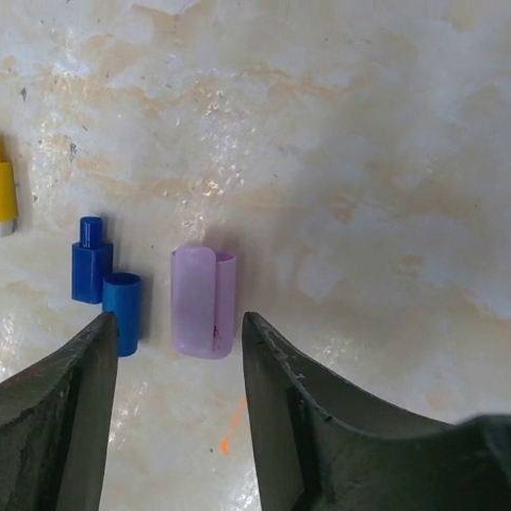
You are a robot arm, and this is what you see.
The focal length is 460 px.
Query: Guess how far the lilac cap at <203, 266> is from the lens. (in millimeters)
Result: 159
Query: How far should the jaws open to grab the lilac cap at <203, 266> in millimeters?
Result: 23
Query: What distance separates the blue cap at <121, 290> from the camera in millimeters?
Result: 175
